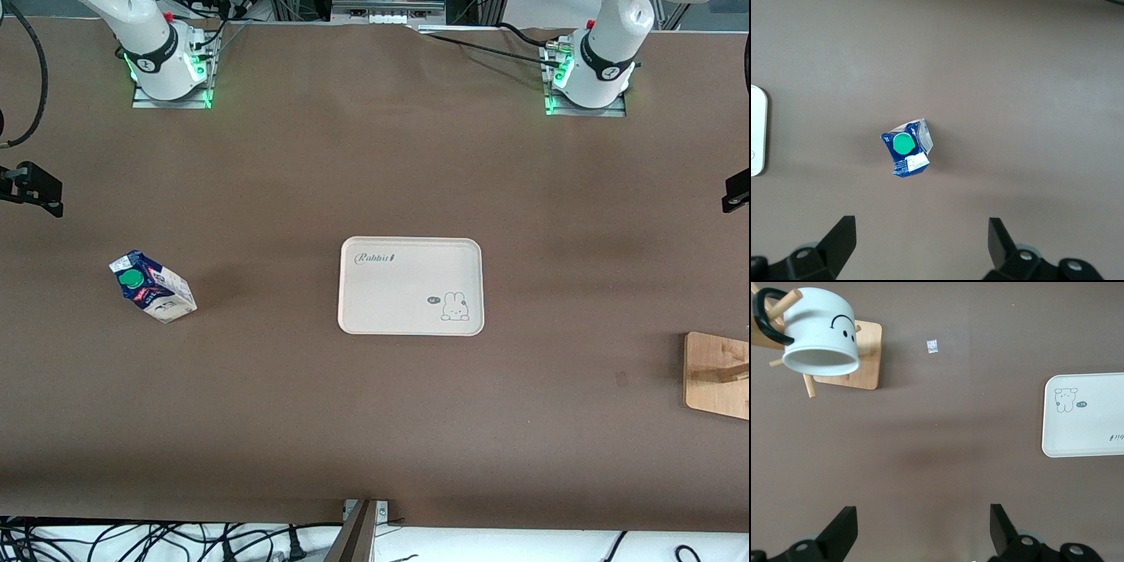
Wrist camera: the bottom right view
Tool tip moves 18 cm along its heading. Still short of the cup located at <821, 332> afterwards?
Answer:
No.
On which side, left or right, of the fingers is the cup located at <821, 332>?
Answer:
Left for the cup located at <821, 332>.
